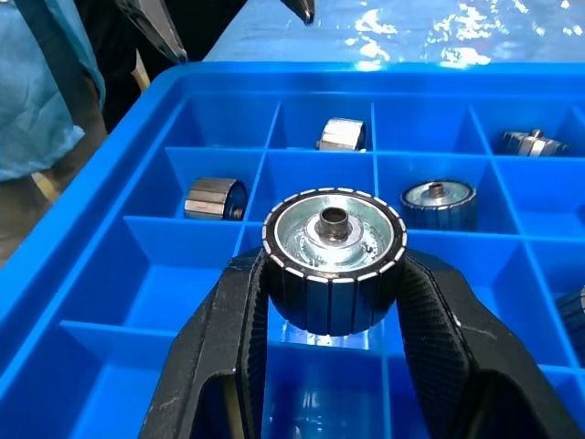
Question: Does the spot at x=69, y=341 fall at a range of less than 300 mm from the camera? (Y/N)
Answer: Y

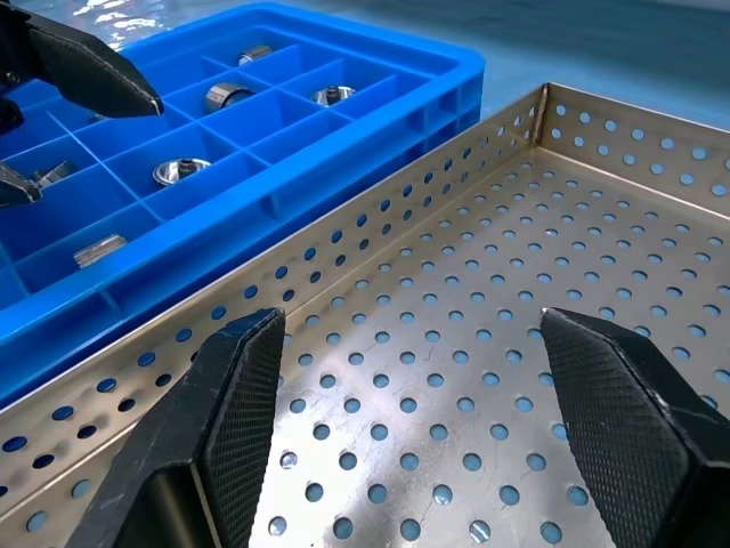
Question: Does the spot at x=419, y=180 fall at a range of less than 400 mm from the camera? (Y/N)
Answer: Y

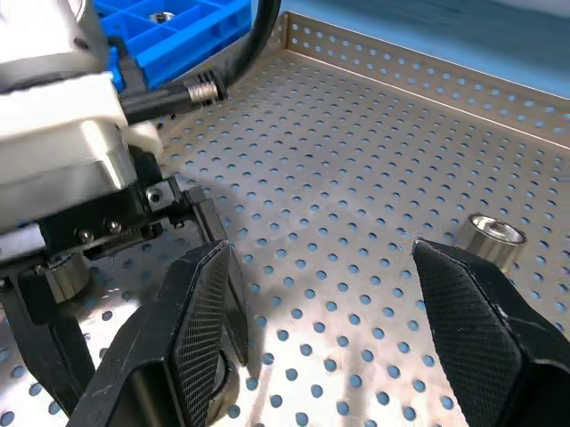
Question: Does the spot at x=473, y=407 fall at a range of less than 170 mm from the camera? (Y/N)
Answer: Y

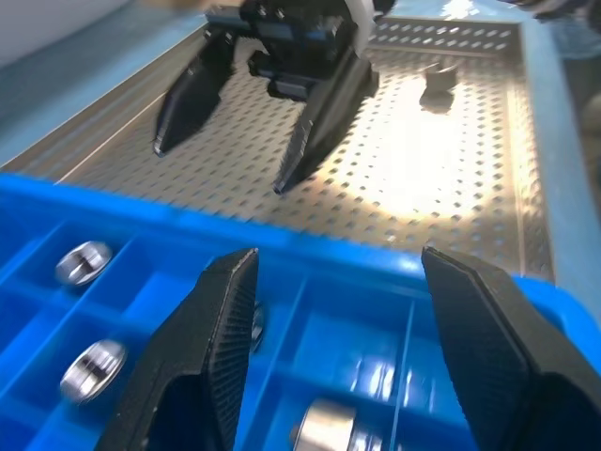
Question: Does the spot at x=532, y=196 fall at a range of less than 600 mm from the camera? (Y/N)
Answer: Y

